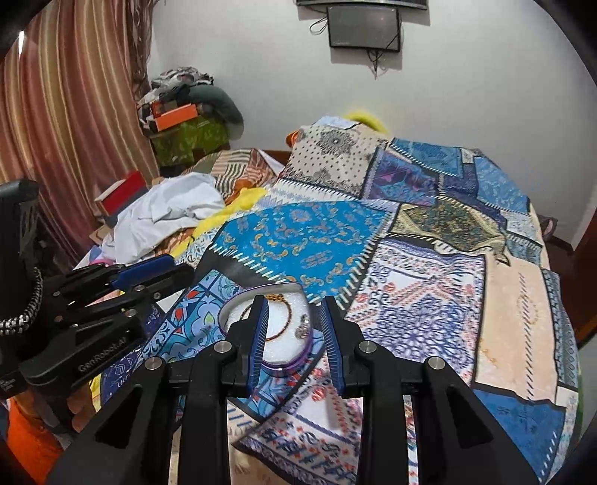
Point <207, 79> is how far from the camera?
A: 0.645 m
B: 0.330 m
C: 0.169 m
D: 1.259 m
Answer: D
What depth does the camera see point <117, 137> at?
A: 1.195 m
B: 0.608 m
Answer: A
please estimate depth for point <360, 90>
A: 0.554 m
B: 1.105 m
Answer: B
